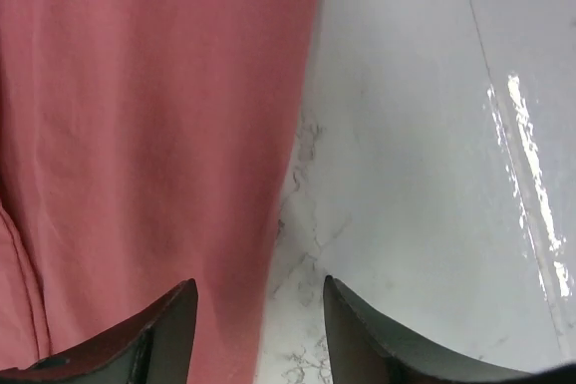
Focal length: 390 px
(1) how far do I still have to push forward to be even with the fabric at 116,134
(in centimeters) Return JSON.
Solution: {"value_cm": 4.8}
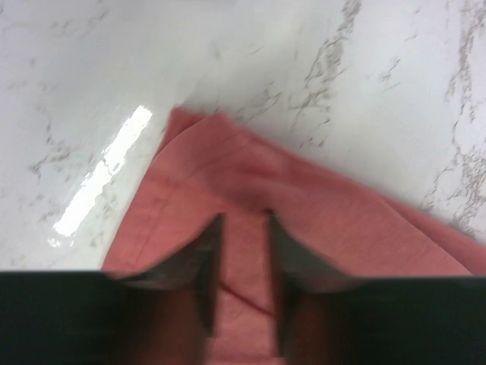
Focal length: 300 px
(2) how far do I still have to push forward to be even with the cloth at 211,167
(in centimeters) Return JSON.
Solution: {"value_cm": 4.4}
